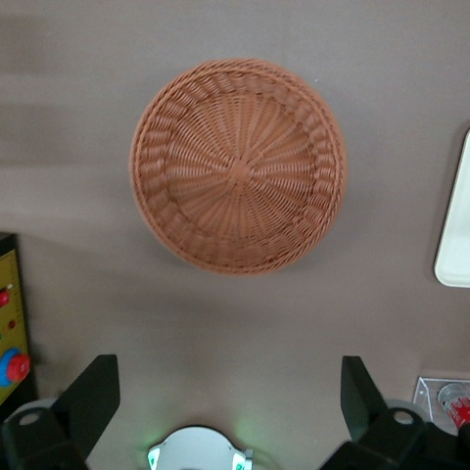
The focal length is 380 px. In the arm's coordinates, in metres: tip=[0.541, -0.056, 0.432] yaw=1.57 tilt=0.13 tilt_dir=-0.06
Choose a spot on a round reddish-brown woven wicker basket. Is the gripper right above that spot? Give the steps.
Round reddish-brown woven wicker basket: pixel (237, 159)
Where the gripper would land: (253, 193)
Error right in the picture ≈ -0.022 m
Error up in the picture ≈ 0.050 m
Picture right, in the arm's axes = (cos(yaw), sin(yaw)) = (cos(1.57), sin(1.57)) = (0.001, 1.000)
Picture up, in the arm's axes = (-sin(yaw), cos(yaw)) = (-1.000, 0.001)
Move = error right × picture right + error up × picture up = -0.022 × (0.001, 1.000) + 0.050 × (-1.000, 0.001) = (-0.050, -0.022) m
New position = tip + move = (0.541, -0.056) + (-0.050, -0.022) = (0.491, -0.078) m
Distance to move = √((-0.050)² + (-0.022)²) = 0.055 m
Lined up (within 0.02 m)? 0.055 ≥ 0.02, so no
